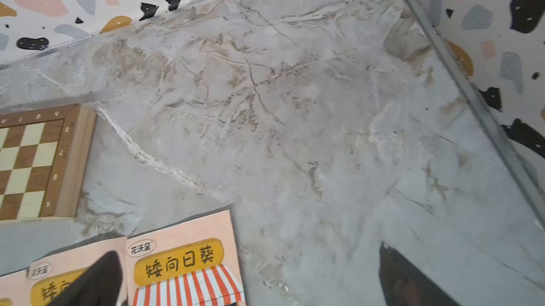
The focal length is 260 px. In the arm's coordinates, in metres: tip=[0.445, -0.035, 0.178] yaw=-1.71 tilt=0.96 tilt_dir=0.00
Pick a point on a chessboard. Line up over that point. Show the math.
Chessboard: pixel (1, 167)
Spot straight below the gripper: (285, 263)
Offset right in the image ≈ -0.314 m
Offset up in the image ≈ 0.086 m
Image right, in the arm's axes = (cos(yaw), sin(yaw)) = (cos(-1.71), sin(-1.71)) = (-0.139, -0.990)
Image up, in the arm's axes = (-sin(yaw), cos(yaw)) = (0.990, -0.139)
Move = offset right * image right + offset up * image up = -0.314 * (-0.139, -0.990) + 0.086 * (0.990, -0.139) = (0.129, 0.299) m
Target = tip + move = (0.445, -0.035) + (0.129, 0.299) = (0.574, 0.264) m
Distance to move = sqrt(0.129^2 + 0.299^2) = 0.326 m
Lined up to begin with (within 0.02 m)? 0.326 >= 0.02, so no
